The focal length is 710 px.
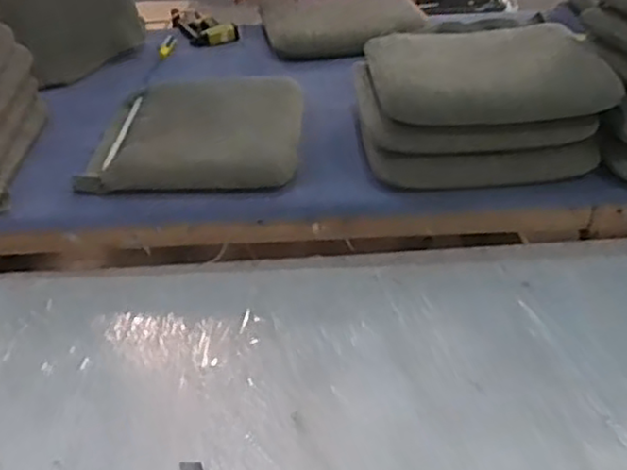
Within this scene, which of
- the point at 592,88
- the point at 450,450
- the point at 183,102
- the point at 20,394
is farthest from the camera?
the point at 183,102

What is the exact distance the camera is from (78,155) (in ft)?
5.192

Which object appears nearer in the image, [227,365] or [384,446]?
[384,446]

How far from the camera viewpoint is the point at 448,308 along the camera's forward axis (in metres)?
1.323

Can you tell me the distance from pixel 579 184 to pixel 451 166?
259 millimetres

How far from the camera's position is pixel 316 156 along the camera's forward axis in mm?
1550

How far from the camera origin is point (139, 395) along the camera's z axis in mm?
1166

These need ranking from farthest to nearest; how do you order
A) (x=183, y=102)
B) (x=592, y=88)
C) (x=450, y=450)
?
(x=183, y=102), (x=592, y=88), (x=450, y=450)

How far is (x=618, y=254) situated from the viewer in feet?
4.761

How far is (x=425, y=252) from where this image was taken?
1472mm

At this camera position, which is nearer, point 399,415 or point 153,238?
point 399,415

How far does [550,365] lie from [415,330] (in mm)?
232

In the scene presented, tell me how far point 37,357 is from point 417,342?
0.689m

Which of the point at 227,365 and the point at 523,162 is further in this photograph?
the point at 523,162

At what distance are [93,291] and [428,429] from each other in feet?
2.342

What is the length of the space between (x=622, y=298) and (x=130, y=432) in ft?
2.985

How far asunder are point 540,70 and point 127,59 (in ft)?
3.560

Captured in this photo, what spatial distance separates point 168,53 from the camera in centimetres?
196.6

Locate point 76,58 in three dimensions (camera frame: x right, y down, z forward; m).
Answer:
(-0.643, -0.479, 1.906)

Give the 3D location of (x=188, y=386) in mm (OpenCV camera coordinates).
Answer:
(-211, 255, 1177)

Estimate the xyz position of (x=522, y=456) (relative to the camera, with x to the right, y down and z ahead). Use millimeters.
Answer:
(307, 326, 1047)

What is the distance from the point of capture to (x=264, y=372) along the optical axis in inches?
47.29

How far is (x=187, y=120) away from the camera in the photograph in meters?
1.503
